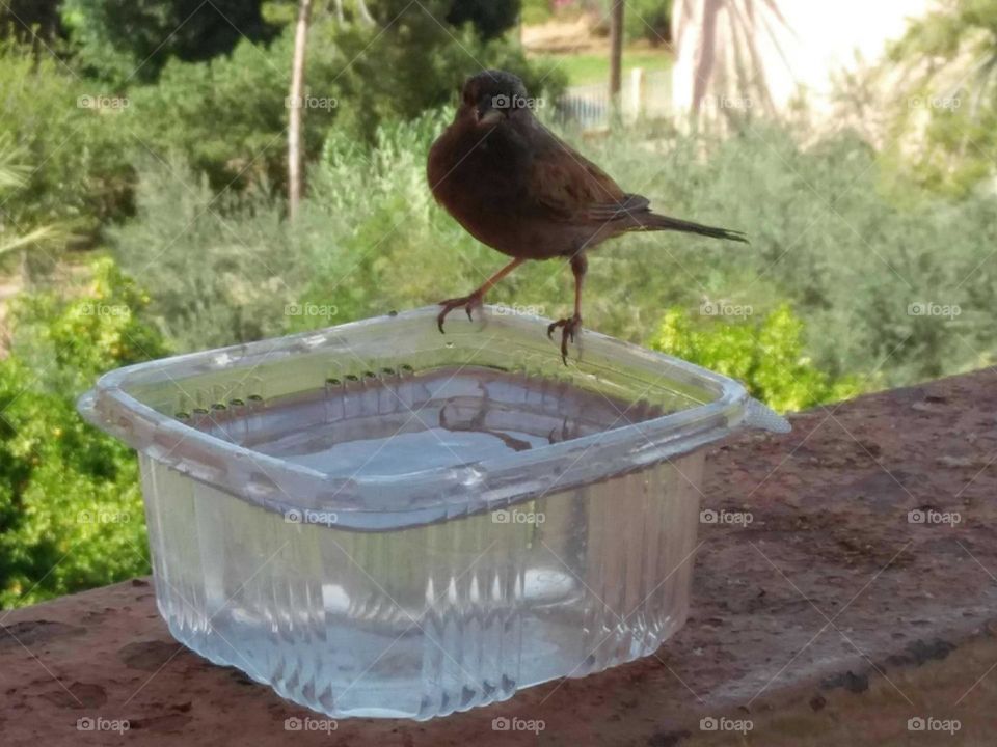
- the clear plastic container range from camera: 45.9 cm
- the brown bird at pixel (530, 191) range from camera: 61.6 cm
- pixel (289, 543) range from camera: 47.3 cm
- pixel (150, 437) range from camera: 49.0 cm
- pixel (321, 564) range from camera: 47.1 cm
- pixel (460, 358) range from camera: 57.7 cm
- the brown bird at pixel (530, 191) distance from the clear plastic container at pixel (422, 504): 17.6 cm
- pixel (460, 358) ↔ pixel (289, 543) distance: 11.6 cm
